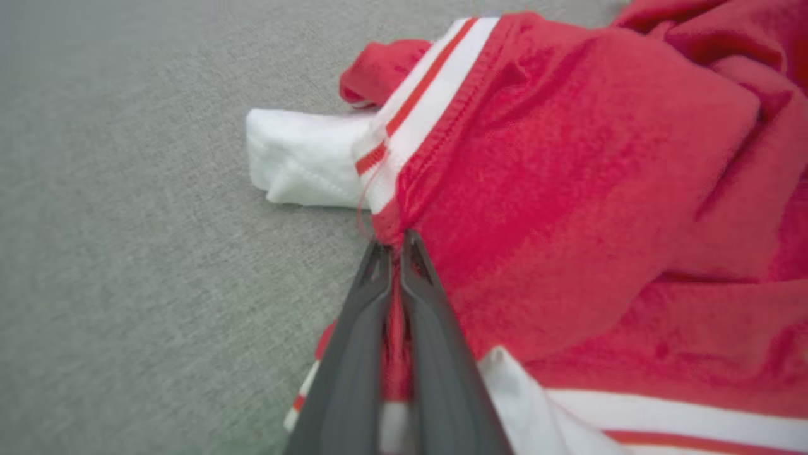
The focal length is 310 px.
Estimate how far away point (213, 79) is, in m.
0.148
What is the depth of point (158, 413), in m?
0.080
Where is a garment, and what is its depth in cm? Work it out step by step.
Location: (584, 155)
Endpoints: (574, 26), (574, 414)
Apparent span = 414 - 26 = 388 px
Actual span ≈ 11.8 cm
Distance from the camera = focal length * actual span / apparent span = 310 * 11.8 / 388 = 9.4 cm
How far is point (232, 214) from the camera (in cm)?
11.0
